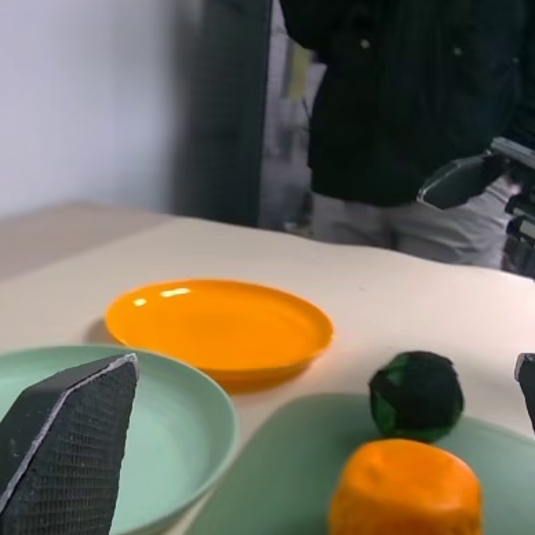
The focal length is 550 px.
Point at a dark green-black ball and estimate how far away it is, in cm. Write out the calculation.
Location: (418, 403)
Edges: (370, 397), (462, 397)
Size in pixels = 462 - 370 = 92 px
Physical size ≈ 5.5 cm
Depth = focal length · physical size / size in pixels = 550 · 5.5 / 92 = 32.9 cm
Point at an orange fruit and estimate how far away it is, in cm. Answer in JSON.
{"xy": [406, 517], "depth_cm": 21.9}
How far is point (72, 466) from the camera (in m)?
0.073
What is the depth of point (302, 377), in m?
0.432
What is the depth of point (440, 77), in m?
0.878
